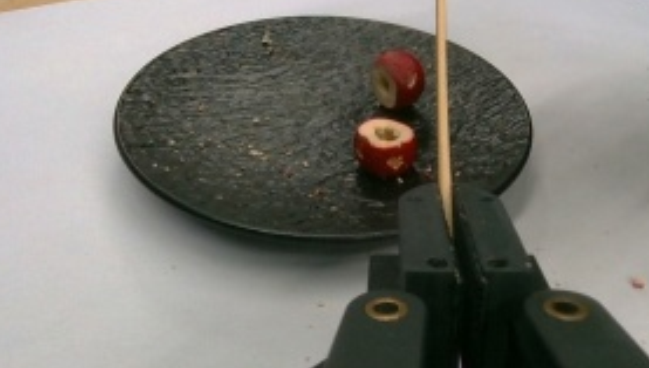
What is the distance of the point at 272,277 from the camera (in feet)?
0.67

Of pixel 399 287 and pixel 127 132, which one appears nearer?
pixel 399 287

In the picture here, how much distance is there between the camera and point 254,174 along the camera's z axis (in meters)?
0.24

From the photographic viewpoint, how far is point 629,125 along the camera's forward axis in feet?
0.96

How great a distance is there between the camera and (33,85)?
317 millimetres

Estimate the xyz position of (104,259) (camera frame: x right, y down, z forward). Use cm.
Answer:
(-8.7, 3.0, 21.4)

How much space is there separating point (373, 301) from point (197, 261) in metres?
0.15

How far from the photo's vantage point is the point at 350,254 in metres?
0.21

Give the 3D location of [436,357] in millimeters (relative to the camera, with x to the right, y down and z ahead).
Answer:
(18, 27, 77)

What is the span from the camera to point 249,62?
31.4cm

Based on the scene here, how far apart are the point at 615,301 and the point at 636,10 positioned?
14.68 inches

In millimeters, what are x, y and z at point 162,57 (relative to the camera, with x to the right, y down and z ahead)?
(-88, -70, 297)

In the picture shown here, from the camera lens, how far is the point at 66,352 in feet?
0.59

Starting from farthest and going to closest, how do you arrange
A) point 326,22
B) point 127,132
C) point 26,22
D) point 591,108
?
point 26,22 > point 326,22 > point 591,108 > point 127,132

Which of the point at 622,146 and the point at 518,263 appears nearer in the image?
the point at 518,263

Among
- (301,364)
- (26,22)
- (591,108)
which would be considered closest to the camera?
(301,364)

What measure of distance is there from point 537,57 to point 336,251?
0.800ft

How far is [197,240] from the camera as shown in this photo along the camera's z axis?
0.726 feet

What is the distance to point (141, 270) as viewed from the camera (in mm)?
209

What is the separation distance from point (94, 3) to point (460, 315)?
41.1 centimetres

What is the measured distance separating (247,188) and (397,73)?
10.1 centimetres

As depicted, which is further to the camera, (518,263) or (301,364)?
(301,364)
